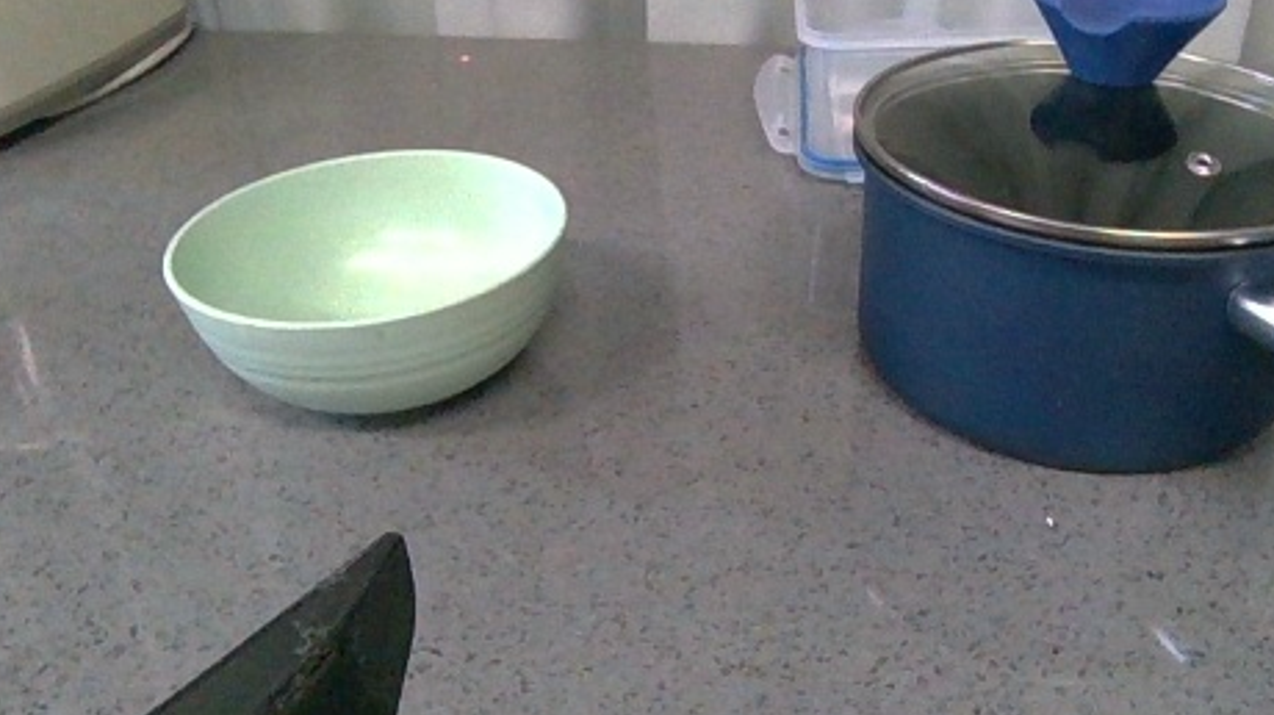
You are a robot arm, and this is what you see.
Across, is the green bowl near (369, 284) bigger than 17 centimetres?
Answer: No
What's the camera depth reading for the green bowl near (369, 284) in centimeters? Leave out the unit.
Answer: 43.4
